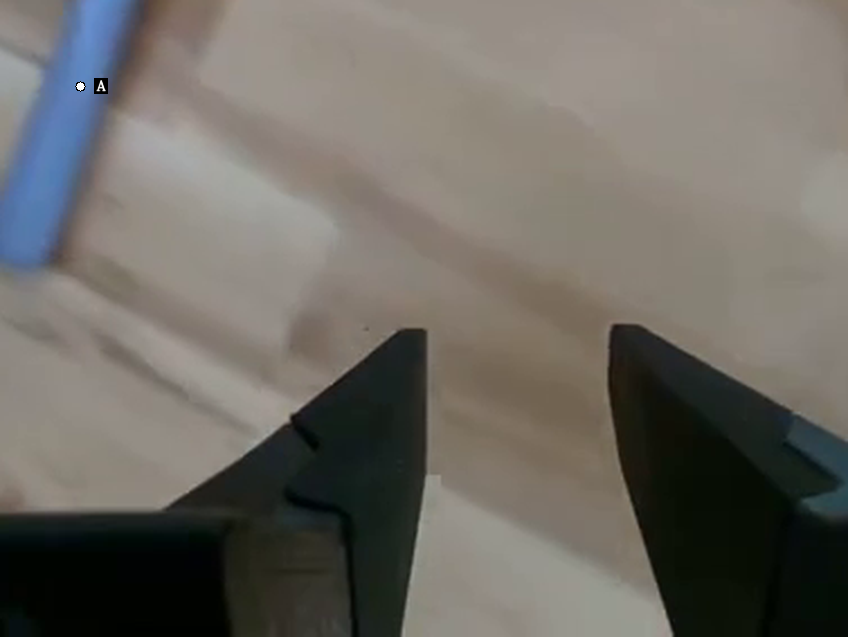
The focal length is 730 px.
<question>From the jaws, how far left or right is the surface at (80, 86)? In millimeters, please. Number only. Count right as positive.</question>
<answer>-103</answer>
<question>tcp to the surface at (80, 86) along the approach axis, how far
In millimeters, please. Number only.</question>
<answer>85</answer>
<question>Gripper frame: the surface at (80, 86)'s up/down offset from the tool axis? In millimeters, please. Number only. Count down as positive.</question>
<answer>-26</answer>
